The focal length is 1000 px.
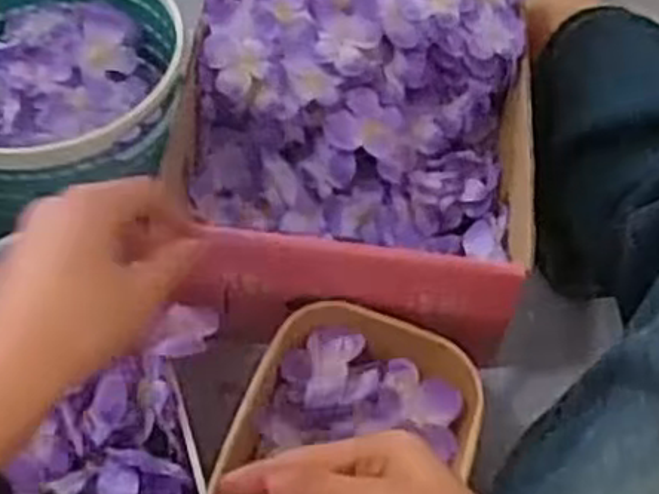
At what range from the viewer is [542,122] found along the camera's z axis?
2.284 feet

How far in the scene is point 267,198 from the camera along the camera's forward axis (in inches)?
26.38

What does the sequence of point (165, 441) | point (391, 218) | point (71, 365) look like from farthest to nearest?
point (391, 218), point (165, 441), point (71, 365)

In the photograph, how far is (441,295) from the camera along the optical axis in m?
0.565

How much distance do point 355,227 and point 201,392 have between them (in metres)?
0.145

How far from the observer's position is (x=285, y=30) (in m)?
0.642

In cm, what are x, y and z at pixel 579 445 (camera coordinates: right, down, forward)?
(12.5, 9.9, 50.3)

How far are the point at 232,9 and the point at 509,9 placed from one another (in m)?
0.186

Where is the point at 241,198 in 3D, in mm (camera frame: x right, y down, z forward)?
(-59, -33, 678)

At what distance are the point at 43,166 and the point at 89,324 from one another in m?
0.201

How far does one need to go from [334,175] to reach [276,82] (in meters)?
0.071

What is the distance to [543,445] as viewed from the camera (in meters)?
0.520

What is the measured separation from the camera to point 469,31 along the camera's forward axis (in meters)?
0.641

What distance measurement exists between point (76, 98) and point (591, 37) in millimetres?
357

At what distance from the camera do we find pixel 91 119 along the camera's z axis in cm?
61.8

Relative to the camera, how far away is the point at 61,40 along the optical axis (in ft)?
2.087

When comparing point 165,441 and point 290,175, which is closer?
point 165,441

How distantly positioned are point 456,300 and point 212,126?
207mm

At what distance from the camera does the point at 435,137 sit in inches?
26.10

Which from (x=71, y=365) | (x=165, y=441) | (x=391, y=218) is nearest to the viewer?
(x=71, y=365)

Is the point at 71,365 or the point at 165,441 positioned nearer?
the point at 71,365

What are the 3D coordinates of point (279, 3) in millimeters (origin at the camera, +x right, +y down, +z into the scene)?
(-32, -158, 649)

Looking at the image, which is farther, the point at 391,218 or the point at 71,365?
the point at 391,218
